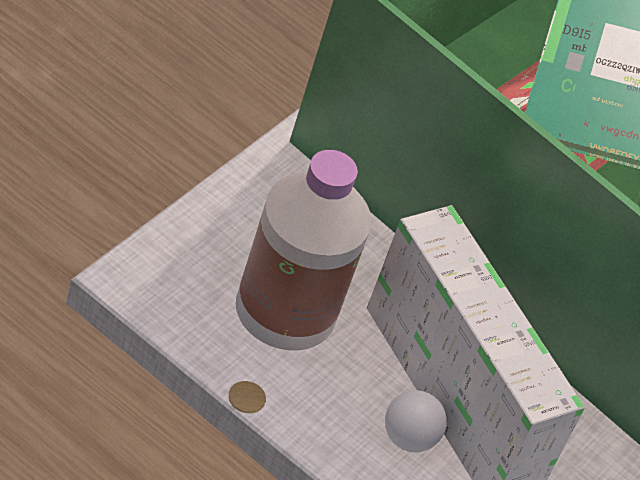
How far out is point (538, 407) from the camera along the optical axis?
141.5cm

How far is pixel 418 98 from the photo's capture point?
60.08 inches

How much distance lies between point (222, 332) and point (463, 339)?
16.9cm

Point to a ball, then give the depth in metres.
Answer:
(415,421), 1.465 metres

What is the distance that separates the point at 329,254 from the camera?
1.45 m

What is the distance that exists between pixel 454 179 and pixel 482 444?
7.33 inches

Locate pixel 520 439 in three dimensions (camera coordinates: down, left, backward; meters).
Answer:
(0.123, -0.124, -1.423)

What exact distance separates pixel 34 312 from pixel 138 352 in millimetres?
1089

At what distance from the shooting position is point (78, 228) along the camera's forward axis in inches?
105.53

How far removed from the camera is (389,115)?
5.101 ft

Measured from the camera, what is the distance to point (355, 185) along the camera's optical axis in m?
1.62

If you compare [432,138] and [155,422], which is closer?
[432,138]

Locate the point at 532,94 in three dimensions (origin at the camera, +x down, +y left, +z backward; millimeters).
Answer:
(-98, -144, -1558)

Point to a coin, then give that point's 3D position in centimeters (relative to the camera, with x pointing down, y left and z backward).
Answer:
(247, 397), at (10.2, 4.7, -149.0)

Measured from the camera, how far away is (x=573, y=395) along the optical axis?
142.7 cm

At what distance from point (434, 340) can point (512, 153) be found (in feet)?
0.43

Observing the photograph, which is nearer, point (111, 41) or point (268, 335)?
point (268, 335)

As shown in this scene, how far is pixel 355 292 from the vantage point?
61.77 inches

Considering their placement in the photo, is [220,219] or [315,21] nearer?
[220,219]
